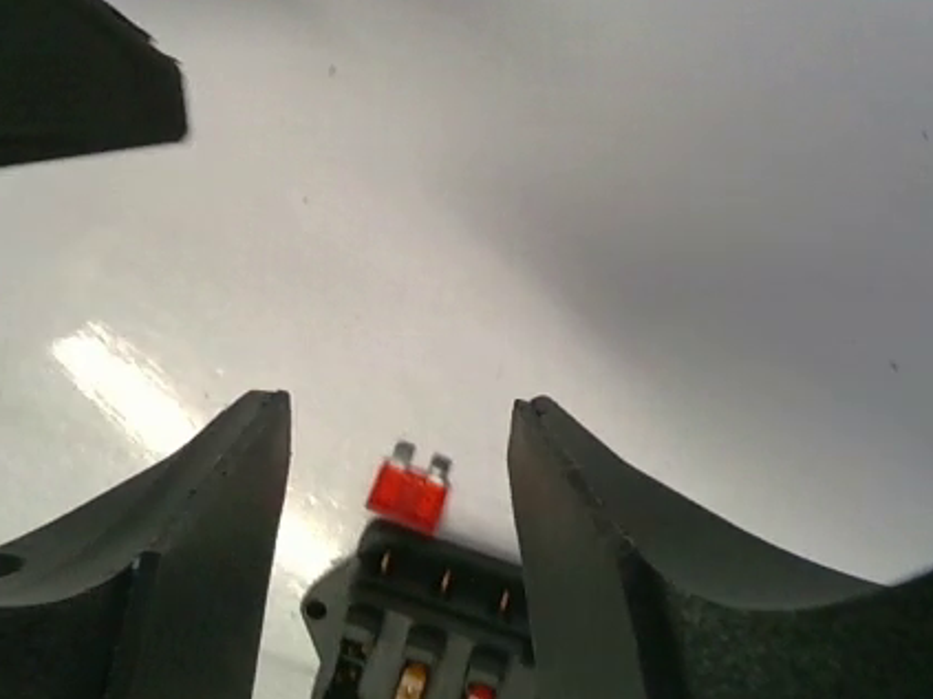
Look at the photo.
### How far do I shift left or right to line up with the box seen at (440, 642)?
Right by 1.1 cm

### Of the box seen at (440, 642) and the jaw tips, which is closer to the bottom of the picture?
The box seen at (440, 642)

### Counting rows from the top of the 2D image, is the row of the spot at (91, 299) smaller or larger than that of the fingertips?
Smaller

